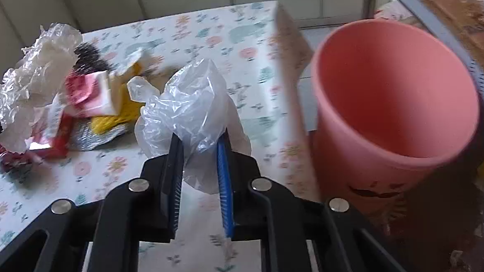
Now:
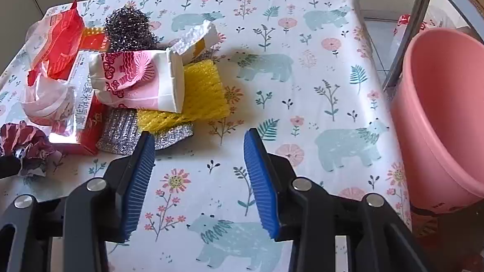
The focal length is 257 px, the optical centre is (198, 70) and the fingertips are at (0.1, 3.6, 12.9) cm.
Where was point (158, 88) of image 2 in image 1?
[102, 99]
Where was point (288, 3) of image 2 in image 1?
[218, 23]
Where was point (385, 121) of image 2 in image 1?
[283, 109]
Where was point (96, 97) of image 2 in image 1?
[64, 111]
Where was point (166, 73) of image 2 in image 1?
[105, 87]
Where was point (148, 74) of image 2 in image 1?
[95, 89]
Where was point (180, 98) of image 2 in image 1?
[117, 105]
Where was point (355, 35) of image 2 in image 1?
[269, 41]
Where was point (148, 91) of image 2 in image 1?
[96, 101]
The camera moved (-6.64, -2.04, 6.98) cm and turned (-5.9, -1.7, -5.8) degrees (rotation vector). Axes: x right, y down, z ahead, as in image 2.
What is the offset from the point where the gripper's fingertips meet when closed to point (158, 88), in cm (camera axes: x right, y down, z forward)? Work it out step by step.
Match in image 1: (102, 99)
Lens distortion: too large to triangulate
Estimated depth ≈ 19.7 cm
Right of the camera = (x − centre x) × depth / focal length = (158 − 198) × 19.7 / 257 = -3.1 cm
Down from the camera = (y − centre y) × depth / focal length = (88 − 70) × 19.7 / 257 = 1.4 cm
Offset = (right, down, depth) − fingertips = (-3.1, 1.4, 19.7) − (0.1, 3.6, 12.9) = (-3.2, -2.2, 6.8) cm
Would the fingertips close on that exact spot? no
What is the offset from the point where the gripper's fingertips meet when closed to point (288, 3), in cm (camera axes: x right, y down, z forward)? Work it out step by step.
Match in image 1: (218, 23)
Lens distortion: too large to triangulate
Estimated depth ≈ 31.0 cm
Right of the camera ≈ 11.7 cm
Down from the camera ≈ -8.7 cm
Offset = (right, down, depth) − fingertips = (11.7, -8.7, 31.0) − (0.1, 3.6, 12.9) = (11.6, -12.3, 18.1) cm
Would the fingertips close on that exact spot? no
